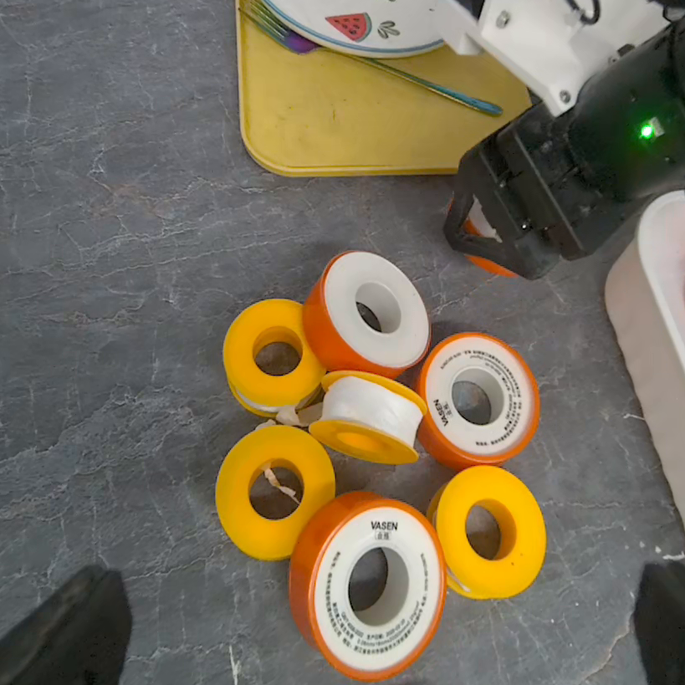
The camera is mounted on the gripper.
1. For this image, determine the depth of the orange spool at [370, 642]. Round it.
25 cm.
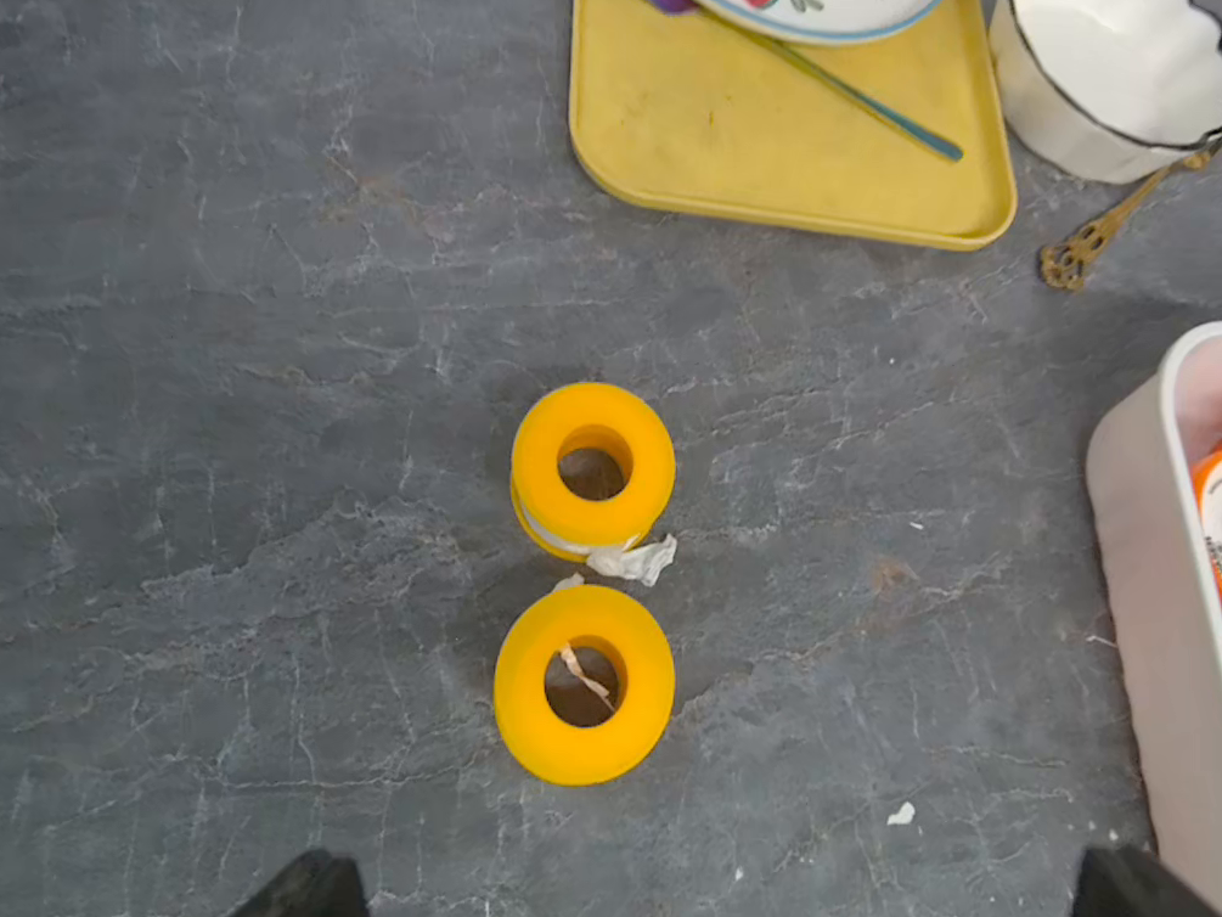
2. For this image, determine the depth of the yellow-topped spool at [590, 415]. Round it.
30 cm.
